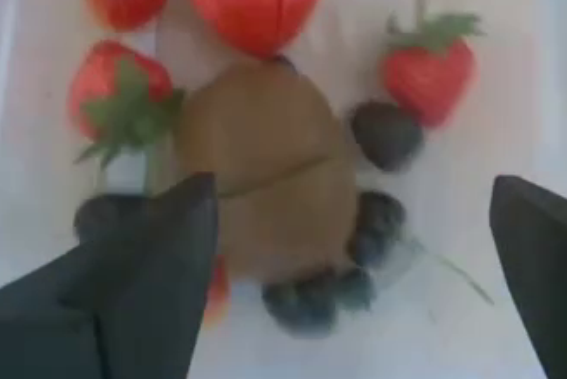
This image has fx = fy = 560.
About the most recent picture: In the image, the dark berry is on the right.
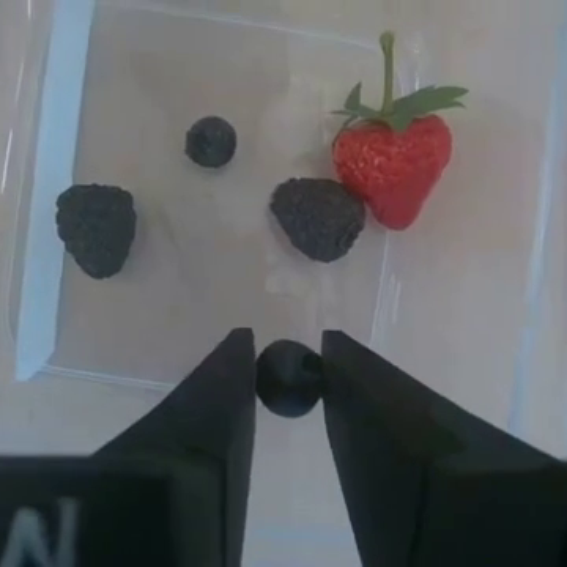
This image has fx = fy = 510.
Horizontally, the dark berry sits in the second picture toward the left.
